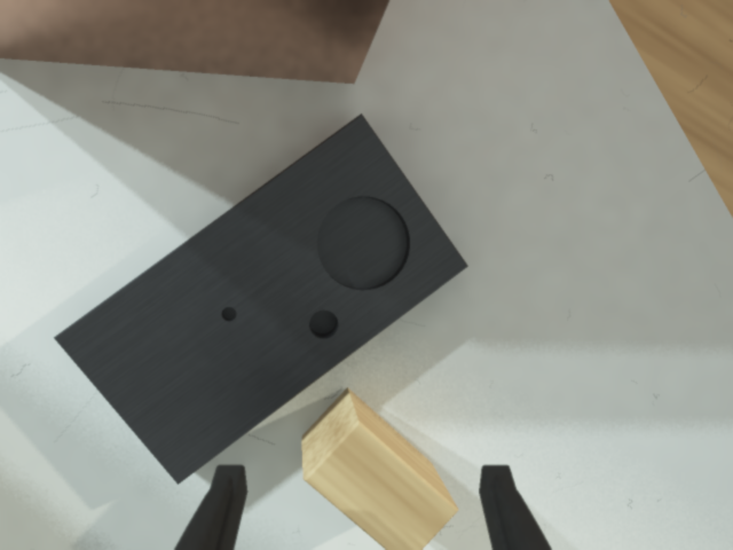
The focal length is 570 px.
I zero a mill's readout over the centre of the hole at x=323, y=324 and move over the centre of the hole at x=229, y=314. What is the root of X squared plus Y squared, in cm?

2.9 cm.

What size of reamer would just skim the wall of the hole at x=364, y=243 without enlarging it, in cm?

2.9 cm.

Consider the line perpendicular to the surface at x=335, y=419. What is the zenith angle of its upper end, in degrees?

90°.

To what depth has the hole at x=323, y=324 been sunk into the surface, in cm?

0.9 cm.

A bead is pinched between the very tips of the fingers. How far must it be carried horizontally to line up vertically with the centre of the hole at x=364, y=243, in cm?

5.6 cm.

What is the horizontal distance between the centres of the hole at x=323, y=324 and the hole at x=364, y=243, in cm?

2.8 cm.

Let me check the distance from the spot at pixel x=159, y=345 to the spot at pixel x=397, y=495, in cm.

8.2 cm.

